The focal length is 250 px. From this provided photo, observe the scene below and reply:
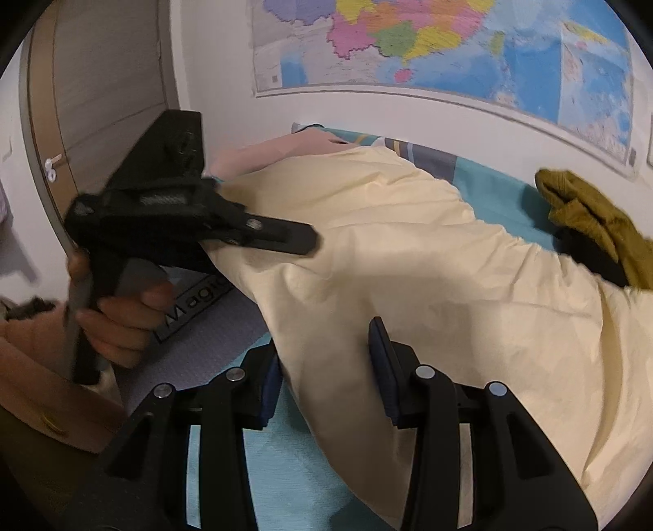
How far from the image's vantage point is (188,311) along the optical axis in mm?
209

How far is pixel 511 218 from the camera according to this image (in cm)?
29.2

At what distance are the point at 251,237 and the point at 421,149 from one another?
37.4 centimetres

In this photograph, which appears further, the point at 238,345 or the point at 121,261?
the point at 238,345

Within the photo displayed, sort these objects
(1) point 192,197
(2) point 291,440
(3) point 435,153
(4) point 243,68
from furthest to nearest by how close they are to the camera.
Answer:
(4) point 243,68
(3) point 435,153
(2) point 291,440
(1) point 192,197

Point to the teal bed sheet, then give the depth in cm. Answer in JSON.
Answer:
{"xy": [502, 191], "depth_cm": 29.7}

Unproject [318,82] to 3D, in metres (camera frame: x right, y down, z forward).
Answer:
(-0.017, -0.412, 0.455)

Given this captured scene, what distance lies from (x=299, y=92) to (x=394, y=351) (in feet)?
2.07

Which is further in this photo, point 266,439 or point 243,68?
point 243,68

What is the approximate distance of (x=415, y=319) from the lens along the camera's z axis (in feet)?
0.44

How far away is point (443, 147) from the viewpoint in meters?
0.36

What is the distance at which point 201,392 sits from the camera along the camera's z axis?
0.07 m

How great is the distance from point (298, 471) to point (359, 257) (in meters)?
0.14

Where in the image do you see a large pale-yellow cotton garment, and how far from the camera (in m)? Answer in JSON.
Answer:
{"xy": [408, 253], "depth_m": 0.167}

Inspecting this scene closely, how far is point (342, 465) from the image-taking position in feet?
0.27

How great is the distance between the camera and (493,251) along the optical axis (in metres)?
0.17

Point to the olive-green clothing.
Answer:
(591, 220)

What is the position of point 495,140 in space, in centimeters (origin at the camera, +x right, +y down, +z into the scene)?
(25.4, -18.9, 27.8)

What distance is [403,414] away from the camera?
6.2cm

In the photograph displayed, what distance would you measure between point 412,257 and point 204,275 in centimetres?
20.3
